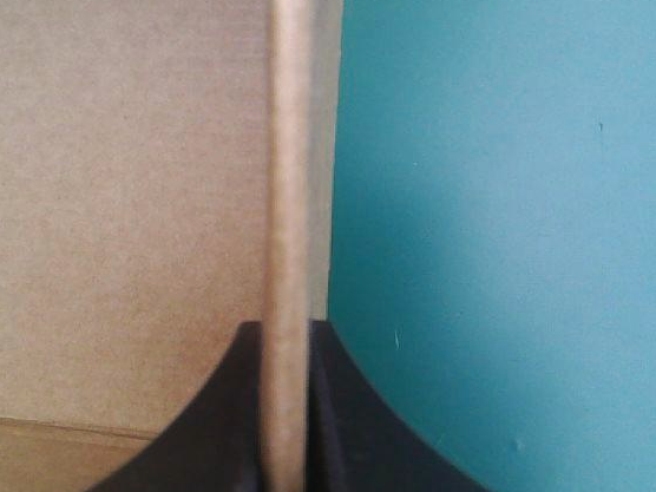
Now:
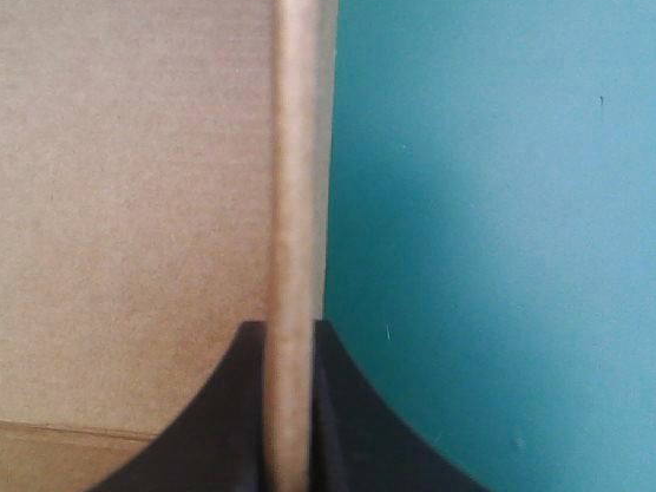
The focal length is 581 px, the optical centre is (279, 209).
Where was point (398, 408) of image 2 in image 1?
[403, 412]
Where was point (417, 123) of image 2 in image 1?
[422, 139]
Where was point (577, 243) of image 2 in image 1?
[575, 256]
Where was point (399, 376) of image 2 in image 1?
[404, 382]
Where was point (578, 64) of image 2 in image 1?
[577, 86]
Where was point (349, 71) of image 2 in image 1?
[358, 88]
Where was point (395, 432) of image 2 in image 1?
on the gripper
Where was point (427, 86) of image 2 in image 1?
[433, 104]
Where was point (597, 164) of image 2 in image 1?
[594, 181]
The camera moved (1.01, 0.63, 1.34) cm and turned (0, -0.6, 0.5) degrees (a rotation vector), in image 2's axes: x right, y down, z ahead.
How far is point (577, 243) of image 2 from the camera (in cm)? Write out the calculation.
Same point in image 1: (575, 256)
Lens distortion: small
Without the rotation = (575, 256) rotated by (0, 0.6, -0.5) degrees = (583, 254)
Parallax in y = 254 - 243 = 11 px
Pixels from centre = 254 - 209 = 45 px
Depth = (focal length * move down - pixels from centre * move ahead) / parallax = (581 * 0.63 - 45 * 1.34) / 11 = (366.03 - 60.3) / 11 = 305.73 / 11 = 27.8 cm
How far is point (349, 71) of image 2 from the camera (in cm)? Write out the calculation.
Same point in image 1: (358, 88)
Lens distortion: small
Without the rotation = (358, 88) rotated by (0, 0.6, -0.5) degrees = (363, 87)
Parallax in y = 87 - 71 = 16 px
Pixels from centre = 87 - 209 = -122 px
Depth = (focal length * move down - pixels from centre * move ahead) / parallax = (581 * 0.63 - (-122) * 1.34) / 16 = (366.03 - (-163.48)) / 16 = 529.51 / 16 = 33.1 cm
